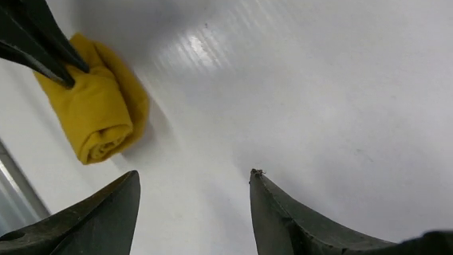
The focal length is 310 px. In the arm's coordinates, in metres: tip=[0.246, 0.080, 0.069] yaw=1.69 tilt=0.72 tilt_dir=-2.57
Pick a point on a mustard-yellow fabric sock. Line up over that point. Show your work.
Mustard-yellow fabric sock: pixel (103, 113)
Where the gripper would land: (231, 147)
Error right in the picture ≈ -0.071 m
Error up in the picture ≈ 0.024 m
Picture right, in the arm's axes = (cos(yaw), sin(yaw)) = (cos(1.69), sin(1.69)) = (-0.119, 0.993)
Picture up, in the arm's axes = (-sin(yaw), cos(yaw)) = (-0.993, -0.119)
Move = error right * picture right + error up * picture up = -0.071 * (-0.119, 0.993) + 0.024 * (-0.993, -0.119) = (-0.015, -0.073) m
New position = tip + move = (0.246, 0.080) + (-0.015, -0.073) = (0.231, 0.007) m
Length of the move = sqrt((-0.015)^2 + (-0.073)^2) = 0.075 m
Already lined up (within 0.02 m)? 0.075 >= 0.02, so no
